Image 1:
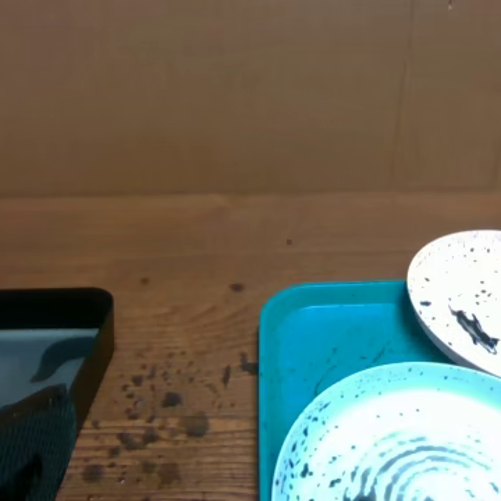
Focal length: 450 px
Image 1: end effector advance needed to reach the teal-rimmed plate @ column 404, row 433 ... 12.8 cm
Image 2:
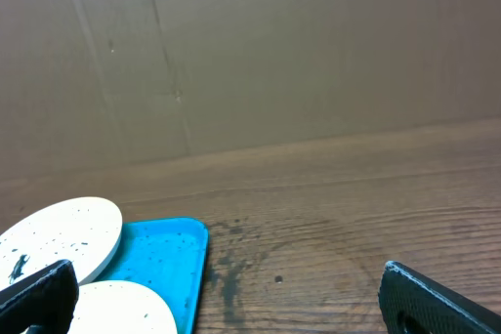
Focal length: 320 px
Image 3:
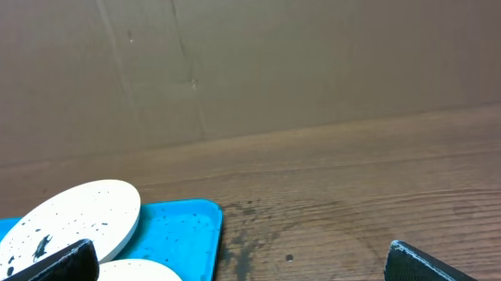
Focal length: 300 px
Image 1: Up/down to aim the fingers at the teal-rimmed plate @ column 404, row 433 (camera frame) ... down
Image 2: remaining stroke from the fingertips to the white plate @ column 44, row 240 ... 27.4 cm
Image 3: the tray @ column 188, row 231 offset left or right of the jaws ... left by 6.8 cm
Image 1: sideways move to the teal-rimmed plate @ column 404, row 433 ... right by 6.8 cm
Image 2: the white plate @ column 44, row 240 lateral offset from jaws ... left by 25.2 cm
